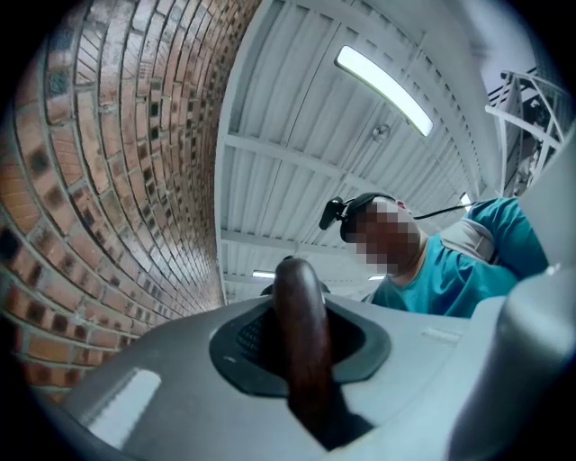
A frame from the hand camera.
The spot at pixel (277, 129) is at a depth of 122.9 centimetres.
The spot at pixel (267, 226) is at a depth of 220.3 centimetres.
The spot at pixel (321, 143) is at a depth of 137.8 centimetres.
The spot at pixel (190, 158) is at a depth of 56.9 centimetres.
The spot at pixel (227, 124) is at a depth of 94.1 centimetres.
